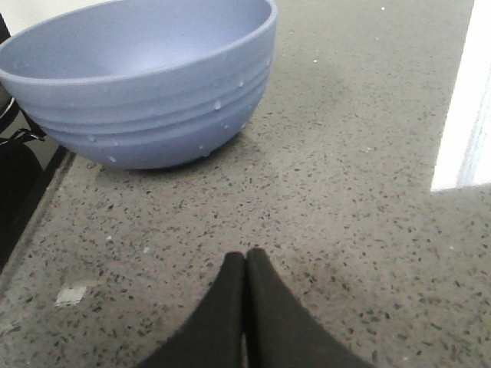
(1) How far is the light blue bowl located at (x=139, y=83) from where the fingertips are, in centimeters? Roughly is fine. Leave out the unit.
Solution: 9
